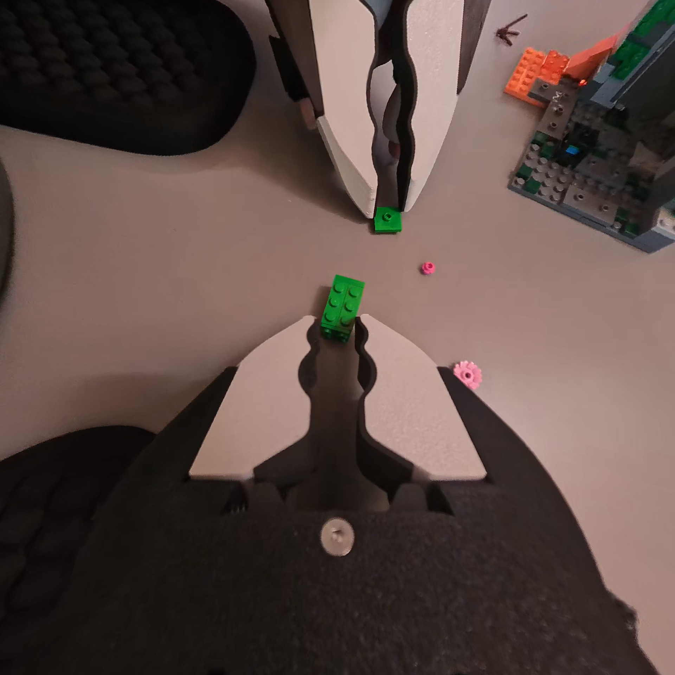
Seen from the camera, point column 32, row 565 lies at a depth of 10.5 cm.
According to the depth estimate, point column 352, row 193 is 15.8 cm from the camera.
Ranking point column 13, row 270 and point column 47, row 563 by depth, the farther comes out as point column 13, row 270.
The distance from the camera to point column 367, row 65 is 12.6 cm.
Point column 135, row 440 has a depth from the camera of 12.7 cm.
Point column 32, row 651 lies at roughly 9.8 cm from the camera.
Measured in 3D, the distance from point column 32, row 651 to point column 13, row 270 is 17.2 cm.
